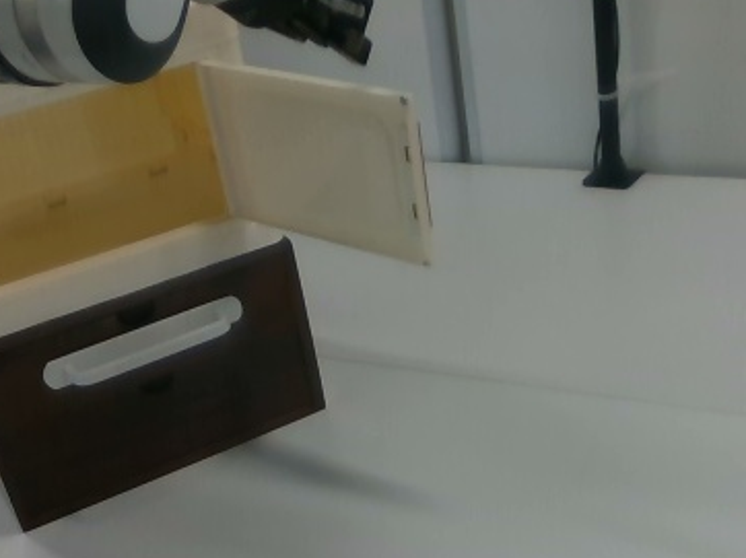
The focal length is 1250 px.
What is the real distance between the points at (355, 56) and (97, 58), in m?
0.308
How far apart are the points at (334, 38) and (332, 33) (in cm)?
0.5
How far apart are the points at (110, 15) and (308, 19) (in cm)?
23.2
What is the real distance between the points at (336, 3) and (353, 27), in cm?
2.1
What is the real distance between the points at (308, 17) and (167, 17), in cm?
19.2
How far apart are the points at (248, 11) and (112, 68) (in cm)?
16.4
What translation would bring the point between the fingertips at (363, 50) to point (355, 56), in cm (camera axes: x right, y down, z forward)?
-0.6, 1.0, -1.6
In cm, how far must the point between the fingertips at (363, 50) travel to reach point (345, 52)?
2.6
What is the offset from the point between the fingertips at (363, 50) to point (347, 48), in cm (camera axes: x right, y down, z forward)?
-1.2, 0.7, -2.8
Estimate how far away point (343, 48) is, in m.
1.005
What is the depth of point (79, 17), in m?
0.740
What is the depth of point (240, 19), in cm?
91.1
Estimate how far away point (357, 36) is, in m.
0.957
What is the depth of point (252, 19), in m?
0.908
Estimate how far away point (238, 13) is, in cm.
90.1
